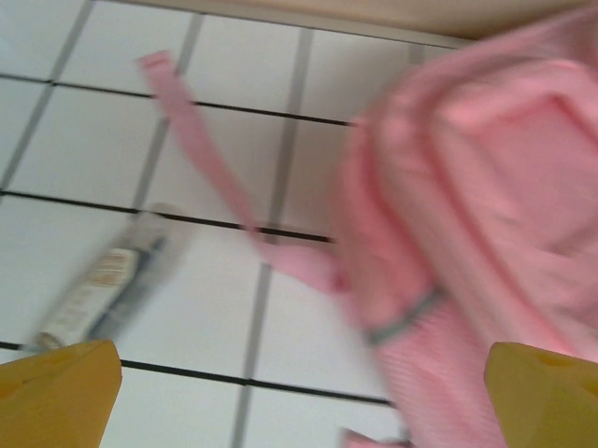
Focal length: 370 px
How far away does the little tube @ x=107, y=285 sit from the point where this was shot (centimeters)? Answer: 22.6 cm.
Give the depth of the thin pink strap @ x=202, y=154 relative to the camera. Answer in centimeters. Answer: 28.2 cm.
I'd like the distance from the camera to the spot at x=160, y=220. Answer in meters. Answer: 0.262 m.
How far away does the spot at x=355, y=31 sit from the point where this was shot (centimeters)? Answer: 33.3 cm.
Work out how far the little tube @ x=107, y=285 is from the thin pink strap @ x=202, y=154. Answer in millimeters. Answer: 116 mm.
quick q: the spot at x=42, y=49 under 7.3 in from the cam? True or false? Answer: False.
